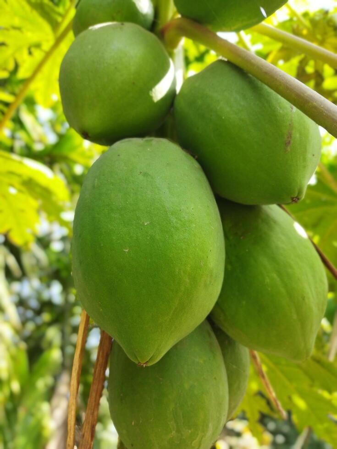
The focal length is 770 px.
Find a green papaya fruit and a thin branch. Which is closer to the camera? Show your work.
Green papaya fruit: pixel (147, 246), depth ~ 56.2 cm
Thin branch: pixel (267, 383), depth ~ 76.6 cm
Compare the depths: 56.2 < 76.6
Answer: green papaya fruit
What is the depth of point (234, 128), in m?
0.638
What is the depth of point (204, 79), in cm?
67.4
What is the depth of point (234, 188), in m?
0.652
